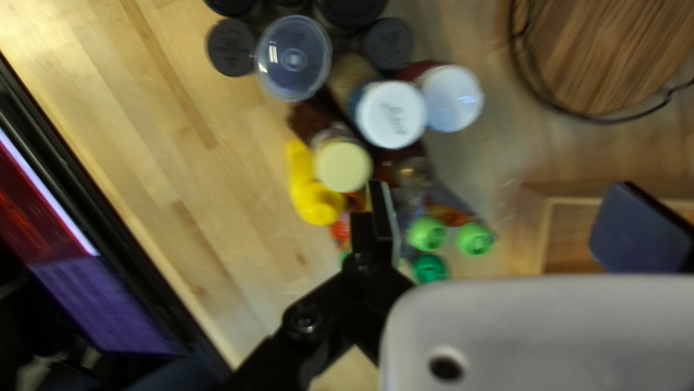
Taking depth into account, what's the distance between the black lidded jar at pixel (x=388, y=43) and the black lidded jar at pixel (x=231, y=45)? About 126 millimeters
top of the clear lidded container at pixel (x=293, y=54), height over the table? About 133 millimeters
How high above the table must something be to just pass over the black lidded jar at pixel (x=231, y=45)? About 114 millimeters
